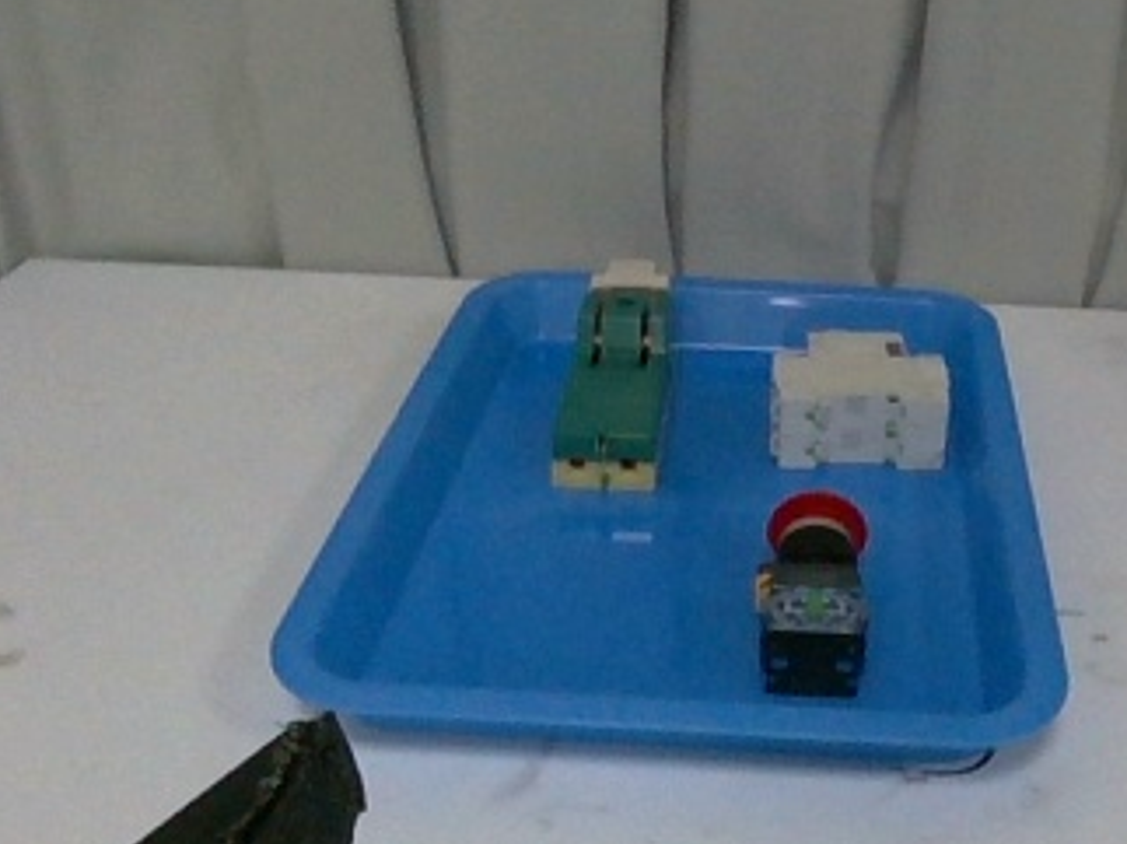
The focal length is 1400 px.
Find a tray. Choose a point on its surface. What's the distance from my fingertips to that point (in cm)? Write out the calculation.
Where the fingertips would meet: pixel (894, 735), depth ~ 10.2 cm
Tray: pixel (477, 590), depth ~ 53.0 cm
Ahead = object depth - fingertip depth = 53.0 - 10.2 = 42.8 cm
Right of the fingertips ~ -12.0 cm
Down from the fingertips ~ 3.5 cm
Total distance = sqrt(ahead**2 + right**2 + down**2) = sqrt(42.8**2 + (-12.0)**2 + 3.5**2) = 44.6 cm
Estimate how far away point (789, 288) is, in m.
0.698
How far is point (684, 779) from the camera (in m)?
0.452
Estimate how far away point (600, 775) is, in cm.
45.2
